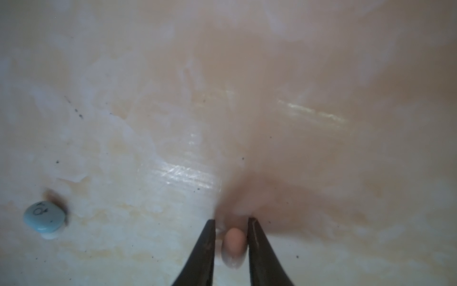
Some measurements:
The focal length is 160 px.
| the pink earbud at pixel column 233, row 243 separation from fingertips | 0.7 cm |
